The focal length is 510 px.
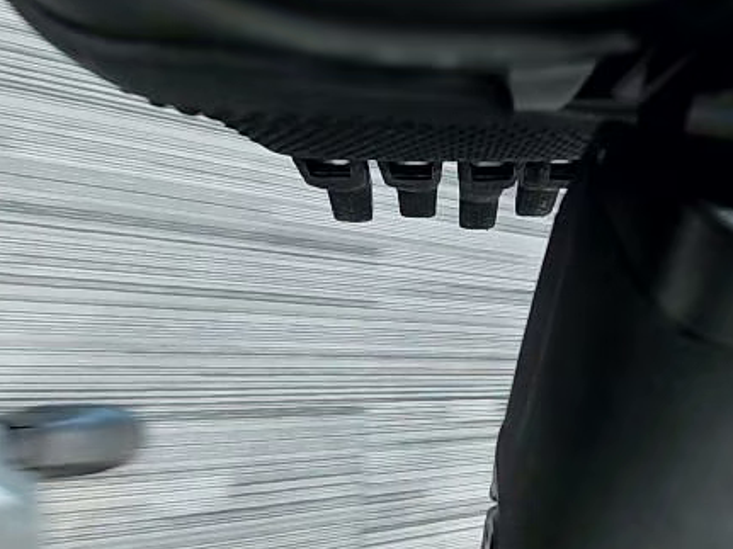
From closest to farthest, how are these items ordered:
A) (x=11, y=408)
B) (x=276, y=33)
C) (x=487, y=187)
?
(x=276, y=33), (x=487, y=187), (x=11, y=408)

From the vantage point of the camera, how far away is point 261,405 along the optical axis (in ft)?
1.98

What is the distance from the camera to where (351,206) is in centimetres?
15.0

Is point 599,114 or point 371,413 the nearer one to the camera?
point 599,114

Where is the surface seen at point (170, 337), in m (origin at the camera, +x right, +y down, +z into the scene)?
(-0.204, 0.068, 0.583)

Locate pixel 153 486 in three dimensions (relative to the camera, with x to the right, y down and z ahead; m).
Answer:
(-0.216, 0.220, 0.559)

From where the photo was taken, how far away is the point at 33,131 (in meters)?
0.57

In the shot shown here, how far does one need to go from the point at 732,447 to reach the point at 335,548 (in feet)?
2.15

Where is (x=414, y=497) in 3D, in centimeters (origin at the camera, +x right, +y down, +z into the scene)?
(6.2, 29.3, 65.3)

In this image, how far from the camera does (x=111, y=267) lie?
57.4 cm

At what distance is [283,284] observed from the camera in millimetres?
629

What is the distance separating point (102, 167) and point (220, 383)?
0.829ft

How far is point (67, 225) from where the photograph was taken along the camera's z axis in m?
0.57

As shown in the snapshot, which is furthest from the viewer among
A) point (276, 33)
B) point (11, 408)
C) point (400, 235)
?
point (400, 235)

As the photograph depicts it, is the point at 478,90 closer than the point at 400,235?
Yes

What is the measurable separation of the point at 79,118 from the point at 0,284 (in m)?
0.18

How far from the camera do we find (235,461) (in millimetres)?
589

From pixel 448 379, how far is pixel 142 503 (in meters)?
0.38

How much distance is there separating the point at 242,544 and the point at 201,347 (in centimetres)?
22.3

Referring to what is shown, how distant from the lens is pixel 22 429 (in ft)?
1.71

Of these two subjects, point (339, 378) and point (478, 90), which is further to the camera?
point (339, 378)

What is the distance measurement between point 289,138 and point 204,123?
59.0 cm

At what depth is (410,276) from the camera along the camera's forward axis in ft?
2.26
